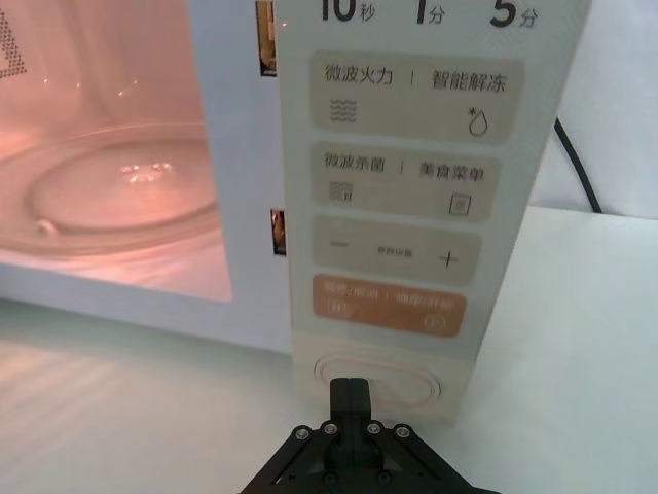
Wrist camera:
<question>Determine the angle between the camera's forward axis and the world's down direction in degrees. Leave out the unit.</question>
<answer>56</answer>
